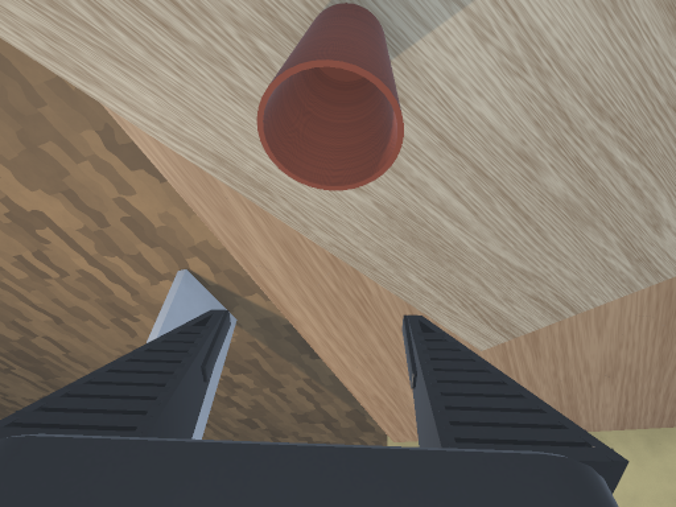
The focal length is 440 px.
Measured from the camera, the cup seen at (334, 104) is 275 mm away.
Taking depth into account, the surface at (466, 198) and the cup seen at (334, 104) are 145 mm apart.
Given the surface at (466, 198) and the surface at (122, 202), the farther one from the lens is the surface at (122, 202).
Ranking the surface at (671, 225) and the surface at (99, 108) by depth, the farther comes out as the surface at (99, 108).
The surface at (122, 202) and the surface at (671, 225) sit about 1341 mm from each other.
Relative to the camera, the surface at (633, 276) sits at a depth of 409 mm.
